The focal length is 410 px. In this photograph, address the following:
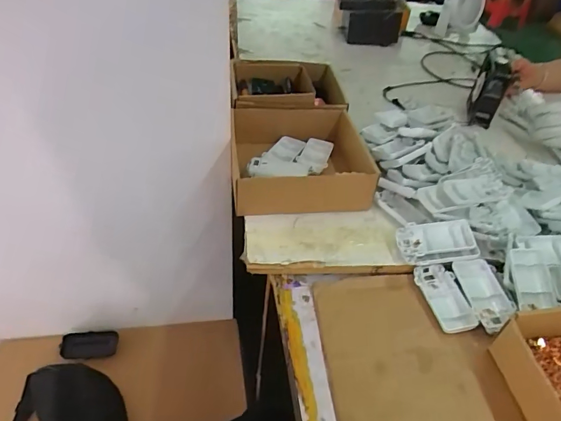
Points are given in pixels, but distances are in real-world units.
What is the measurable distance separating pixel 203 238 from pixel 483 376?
463mm

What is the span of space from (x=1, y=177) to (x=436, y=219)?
0.620m

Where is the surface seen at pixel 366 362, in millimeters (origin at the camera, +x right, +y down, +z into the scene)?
(97, 170, 458)

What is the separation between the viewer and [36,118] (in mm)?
514

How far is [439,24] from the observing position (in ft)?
4.055

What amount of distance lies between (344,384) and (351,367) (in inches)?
0.80

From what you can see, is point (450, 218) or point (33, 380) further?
point (33, 380)

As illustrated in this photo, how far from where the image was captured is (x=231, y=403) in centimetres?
83.1

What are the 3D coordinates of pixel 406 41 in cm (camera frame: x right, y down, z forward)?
(34.3, -46.0, 111.5)

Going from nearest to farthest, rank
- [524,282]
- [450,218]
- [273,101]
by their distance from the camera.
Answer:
[524,282] < [450,218] < [273,101]

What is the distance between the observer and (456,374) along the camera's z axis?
45.1cm

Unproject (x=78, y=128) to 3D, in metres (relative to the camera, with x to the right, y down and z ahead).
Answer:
(-0.257, -0.105, 0.522)

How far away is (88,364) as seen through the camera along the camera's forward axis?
0.808m

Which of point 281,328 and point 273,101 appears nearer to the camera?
point 281,328

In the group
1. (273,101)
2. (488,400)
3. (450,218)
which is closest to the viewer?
(488,400)

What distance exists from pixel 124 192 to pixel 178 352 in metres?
0.402

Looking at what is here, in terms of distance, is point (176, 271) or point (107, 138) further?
point (176, 271)

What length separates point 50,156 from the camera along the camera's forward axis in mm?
567

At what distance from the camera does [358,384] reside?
442 millimetres

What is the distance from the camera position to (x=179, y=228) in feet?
2.266

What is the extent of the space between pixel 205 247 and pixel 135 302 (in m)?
0.200

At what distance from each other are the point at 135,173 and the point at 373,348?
1.305 ft

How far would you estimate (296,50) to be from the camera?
1.031m
